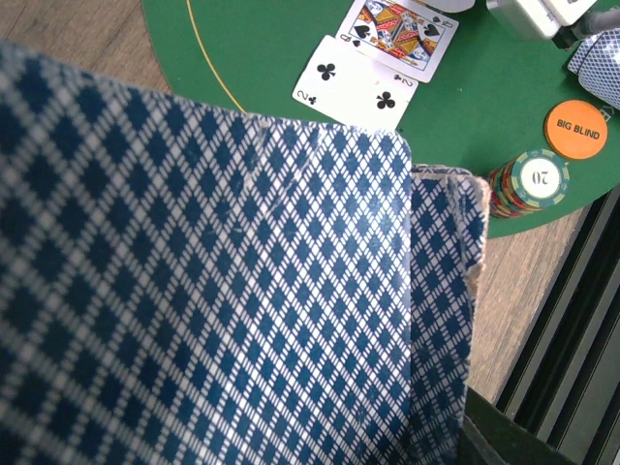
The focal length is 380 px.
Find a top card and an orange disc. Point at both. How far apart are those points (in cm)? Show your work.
Top card: at (401, 34), depth ≈ 30.7 cm
Orange disc: at (575, 126), depth ≈ 30.0 cm
Difference in the image plane ≈ 15.8 cm
Depth difference = 30.7 - 30.0 = 0.7 cm
Straight-line distance = sqrt(difference in the image plane^2 + depth difference^2) = sqrt(15.8^2 + 0.7^2) = 15.8 cm
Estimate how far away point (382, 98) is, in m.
0.30
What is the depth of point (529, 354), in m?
0.29
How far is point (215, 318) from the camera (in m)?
0.05
